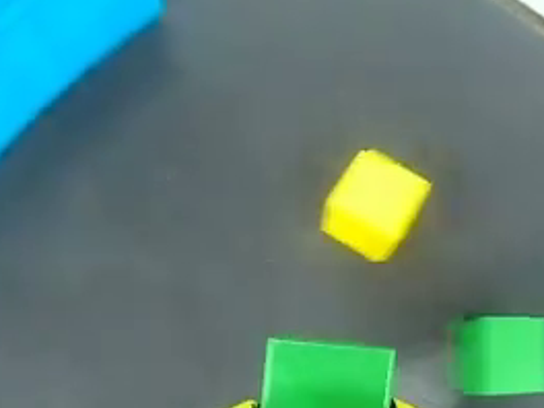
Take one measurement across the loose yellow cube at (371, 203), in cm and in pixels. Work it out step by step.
True size ≈ 3.4 cm
Opposite edges: (337, 183), (411, 227)
Size in the image = √((411 - 337)² + (227 - 183)²) = 86 px
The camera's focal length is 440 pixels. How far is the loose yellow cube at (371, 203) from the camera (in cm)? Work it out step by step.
Depth = focal length × true size / size in the image = 440 × 3.4 / 86 = 17.4 cm
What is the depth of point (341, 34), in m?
0.230
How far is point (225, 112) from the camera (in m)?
0.209
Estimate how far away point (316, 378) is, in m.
0.104
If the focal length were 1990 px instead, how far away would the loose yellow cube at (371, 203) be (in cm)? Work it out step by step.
Depth = focal length × true size / size in the image = 1990 × 3.4 / 86 = 78.7 cm
